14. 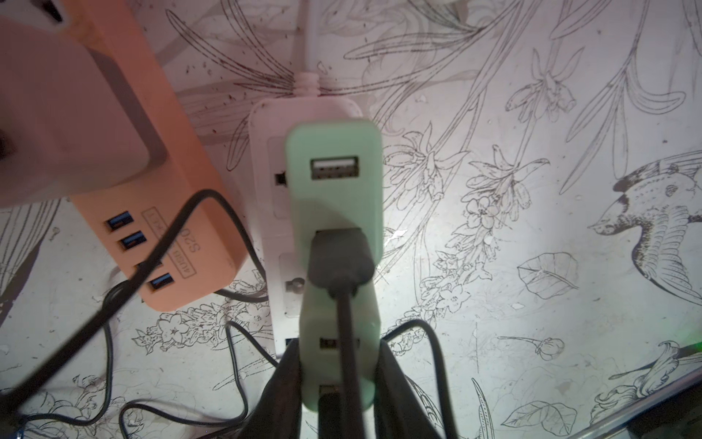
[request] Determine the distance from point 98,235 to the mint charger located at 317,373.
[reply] The distance is about 11.3 centimetres.
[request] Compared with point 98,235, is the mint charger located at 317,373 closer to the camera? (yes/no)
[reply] yes
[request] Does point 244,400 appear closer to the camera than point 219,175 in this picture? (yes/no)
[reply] no
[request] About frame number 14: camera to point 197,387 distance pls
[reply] Close to 17.3 centimetres.
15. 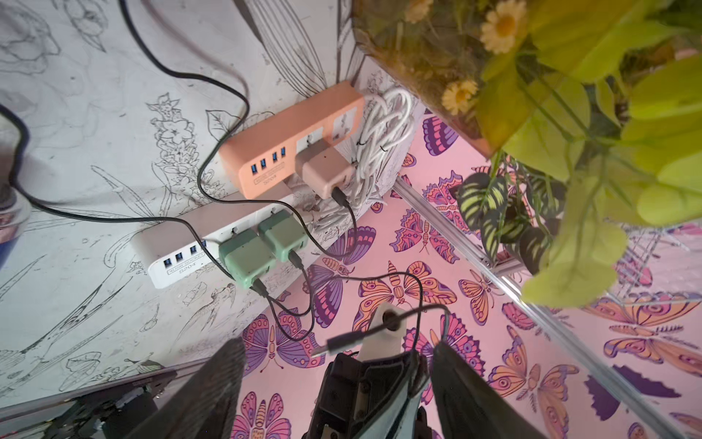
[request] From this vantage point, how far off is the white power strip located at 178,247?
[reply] The white power strip located at 178,247 sits about 21.2 centimetres away.
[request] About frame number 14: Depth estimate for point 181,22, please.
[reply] 11.6 centimetres.
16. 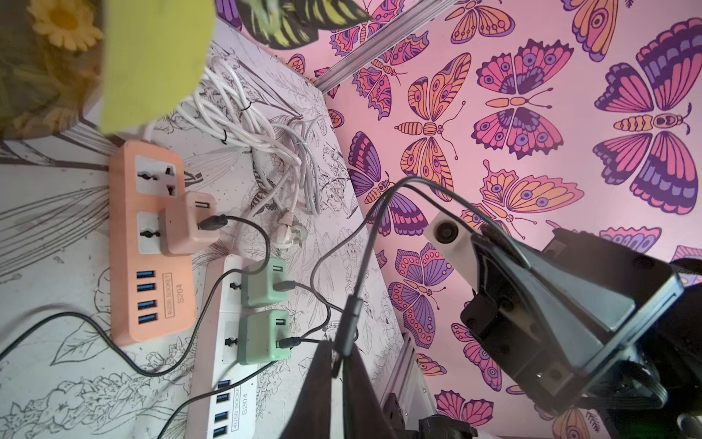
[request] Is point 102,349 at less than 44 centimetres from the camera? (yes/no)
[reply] yes
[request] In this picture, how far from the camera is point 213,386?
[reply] Roughly 21.0 centimetres from the viewpoint.
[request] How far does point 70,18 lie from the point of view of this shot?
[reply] Point 70,18 sits about 12.3 centimetres away.
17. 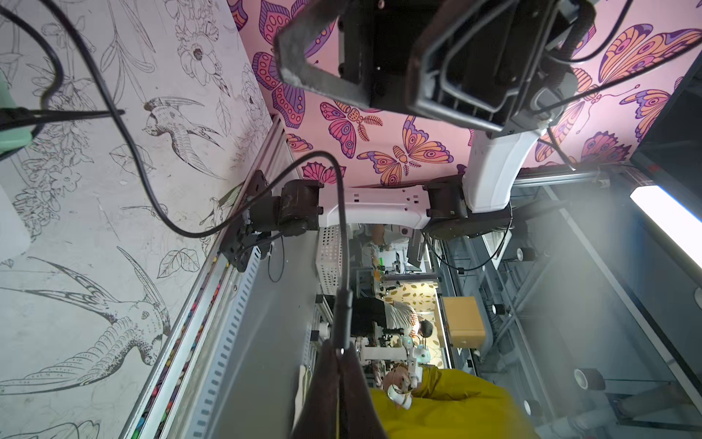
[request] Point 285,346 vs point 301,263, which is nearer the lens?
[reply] The nearer one is point 285,346.
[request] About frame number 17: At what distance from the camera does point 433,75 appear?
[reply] Close to 7.4 centimetres.
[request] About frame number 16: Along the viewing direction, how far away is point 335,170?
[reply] Depth: 63.5 centimetres.
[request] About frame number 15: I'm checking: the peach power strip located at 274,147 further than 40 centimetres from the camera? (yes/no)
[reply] no
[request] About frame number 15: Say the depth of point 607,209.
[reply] Looks like 13.2 centimetres.
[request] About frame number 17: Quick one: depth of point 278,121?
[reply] Depth: 65.4 centimetres.
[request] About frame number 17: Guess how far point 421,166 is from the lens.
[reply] It's roughly 73.7 centimetres from the lens.
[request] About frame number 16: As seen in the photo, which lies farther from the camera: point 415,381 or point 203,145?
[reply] It would be point 415,381.
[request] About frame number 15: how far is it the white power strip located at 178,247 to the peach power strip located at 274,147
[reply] The distance is about 11.4 centimetres.
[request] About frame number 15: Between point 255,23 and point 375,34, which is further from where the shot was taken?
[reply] Point 375,34 is farther.
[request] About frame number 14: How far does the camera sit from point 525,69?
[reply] That's 13.2 centimetres.
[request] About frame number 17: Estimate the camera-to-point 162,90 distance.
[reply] About 31.4 centimetres from the camera.
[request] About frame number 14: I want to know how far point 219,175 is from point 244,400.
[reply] The distance is about 15.1 centimetres.
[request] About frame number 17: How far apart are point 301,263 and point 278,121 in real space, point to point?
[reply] 37.7 centimetres or so.
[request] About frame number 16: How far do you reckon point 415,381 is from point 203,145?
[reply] I'd say 69.2 centimetres.
